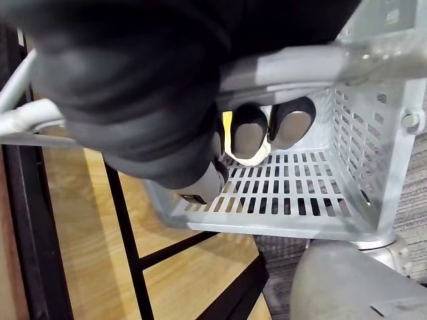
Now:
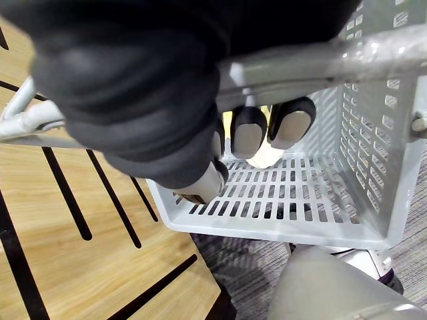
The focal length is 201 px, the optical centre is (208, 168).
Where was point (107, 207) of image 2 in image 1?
hidden
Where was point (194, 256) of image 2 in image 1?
hidden
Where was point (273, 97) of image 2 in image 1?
on the gripper
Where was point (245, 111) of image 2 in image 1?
on the gripper
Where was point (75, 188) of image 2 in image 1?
hidden
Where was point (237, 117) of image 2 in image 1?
on the gripper
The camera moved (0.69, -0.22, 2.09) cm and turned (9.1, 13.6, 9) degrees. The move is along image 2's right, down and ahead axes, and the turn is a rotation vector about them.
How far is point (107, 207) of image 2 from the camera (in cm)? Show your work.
Match in image 1: hidden, so can't triangulate
Depth by eye ~ 48.9 cm
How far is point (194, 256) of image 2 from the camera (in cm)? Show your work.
Match in image 1: hidden, so can't triangulate
Depth by eye ~ 70.4 cm
